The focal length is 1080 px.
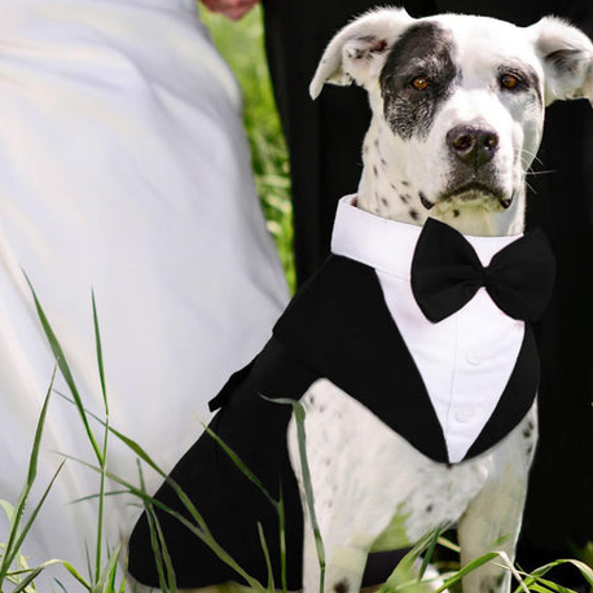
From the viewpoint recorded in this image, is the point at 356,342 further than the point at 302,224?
No

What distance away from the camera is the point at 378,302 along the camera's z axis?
1.70m

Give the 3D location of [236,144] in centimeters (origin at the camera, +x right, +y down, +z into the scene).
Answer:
(-14, -35, 248)

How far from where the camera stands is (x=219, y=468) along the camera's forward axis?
186 cm

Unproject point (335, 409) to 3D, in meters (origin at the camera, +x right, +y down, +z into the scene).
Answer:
(0.06, 0.18, 1.71)

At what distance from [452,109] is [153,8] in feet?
3.30

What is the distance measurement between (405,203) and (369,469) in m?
0.42

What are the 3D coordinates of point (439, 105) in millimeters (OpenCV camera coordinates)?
(218, -292, 1665)

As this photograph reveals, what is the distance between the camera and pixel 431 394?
166cm

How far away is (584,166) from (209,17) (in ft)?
13.9

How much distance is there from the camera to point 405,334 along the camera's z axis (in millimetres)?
1680

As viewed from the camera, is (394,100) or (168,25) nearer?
(394,100)

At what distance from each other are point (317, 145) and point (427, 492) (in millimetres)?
1053

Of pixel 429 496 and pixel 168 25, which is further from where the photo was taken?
pixel 168 25

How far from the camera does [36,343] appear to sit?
2.18m

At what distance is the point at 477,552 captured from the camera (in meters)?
1.87

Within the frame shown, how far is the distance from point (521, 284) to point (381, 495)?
0.39 m

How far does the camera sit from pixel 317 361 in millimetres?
1710

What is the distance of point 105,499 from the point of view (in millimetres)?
2103

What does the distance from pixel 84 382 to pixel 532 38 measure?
3.65ft

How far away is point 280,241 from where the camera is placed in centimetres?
322
